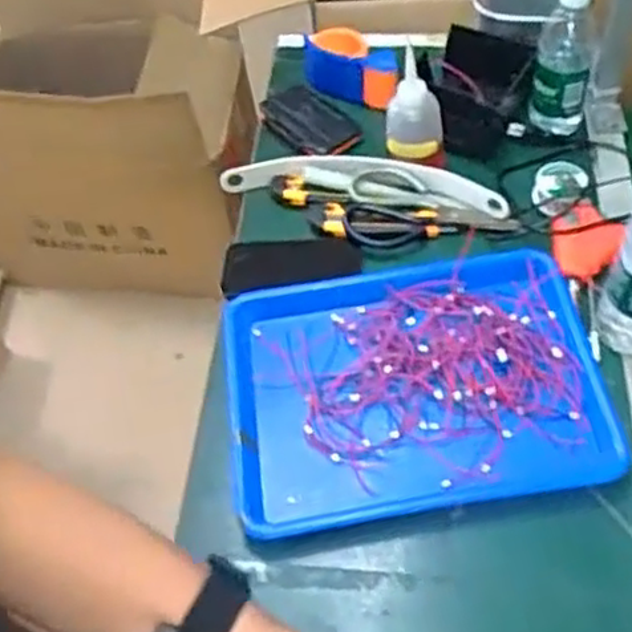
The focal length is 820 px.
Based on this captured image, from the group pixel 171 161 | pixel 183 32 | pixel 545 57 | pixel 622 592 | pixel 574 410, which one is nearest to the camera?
pixel 622 592

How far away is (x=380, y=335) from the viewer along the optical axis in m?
0.78

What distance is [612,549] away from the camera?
65.3 cm

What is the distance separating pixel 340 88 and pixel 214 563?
2.413ft

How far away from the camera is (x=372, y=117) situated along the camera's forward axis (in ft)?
3.17

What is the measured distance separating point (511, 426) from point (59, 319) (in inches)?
48.86

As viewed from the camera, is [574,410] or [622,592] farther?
[574,410]

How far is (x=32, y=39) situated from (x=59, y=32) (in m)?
0.07

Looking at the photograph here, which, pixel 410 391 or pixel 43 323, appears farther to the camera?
pixel 43 323

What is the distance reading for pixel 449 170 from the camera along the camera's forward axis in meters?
0.88

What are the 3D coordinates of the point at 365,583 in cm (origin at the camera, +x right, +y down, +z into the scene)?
(4.1, 21.5, 67.0)

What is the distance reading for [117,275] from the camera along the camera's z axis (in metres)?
1.72

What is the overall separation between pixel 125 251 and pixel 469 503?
1.10 metres

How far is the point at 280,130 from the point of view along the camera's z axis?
0.99m

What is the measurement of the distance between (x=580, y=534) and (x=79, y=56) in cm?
145.4

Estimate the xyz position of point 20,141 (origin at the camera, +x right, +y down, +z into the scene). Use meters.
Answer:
(-0.490, -0.291, 1.381)

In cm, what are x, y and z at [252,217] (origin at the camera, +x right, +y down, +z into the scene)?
(-7.0, -11.0, 91.3)

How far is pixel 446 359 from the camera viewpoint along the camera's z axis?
0.76 m

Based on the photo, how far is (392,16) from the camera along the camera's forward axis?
3.761 ft

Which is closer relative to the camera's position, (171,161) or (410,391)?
(410,391)

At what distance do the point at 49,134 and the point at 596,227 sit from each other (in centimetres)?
92.7

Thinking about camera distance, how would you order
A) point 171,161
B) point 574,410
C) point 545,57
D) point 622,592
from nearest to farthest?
point 622,592, point 574,410, point 545,57, point 171,161

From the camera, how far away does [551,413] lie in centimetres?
72.4
